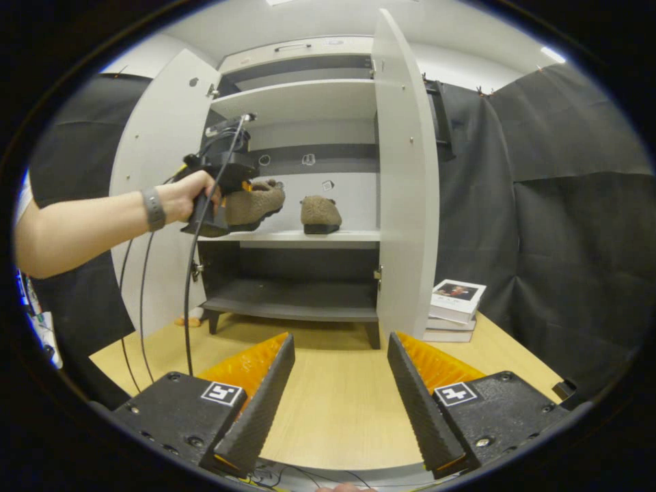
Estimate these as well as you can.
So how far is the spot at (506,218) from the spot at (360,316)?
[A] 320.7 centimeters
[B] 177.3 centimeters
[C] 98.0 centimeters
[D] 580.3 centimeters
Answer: C
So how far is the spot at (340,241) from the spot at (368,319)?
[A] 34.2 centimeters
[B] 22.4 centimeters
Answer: A
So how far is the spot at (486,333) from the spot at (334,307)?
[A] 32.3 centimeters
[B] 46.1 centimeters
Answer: B
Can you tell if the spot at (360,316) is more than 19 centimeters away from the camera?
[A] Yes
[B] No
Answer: A
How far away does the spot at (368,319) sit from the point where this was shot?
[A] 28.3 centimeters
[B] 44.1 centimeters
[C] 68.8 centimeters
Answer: B
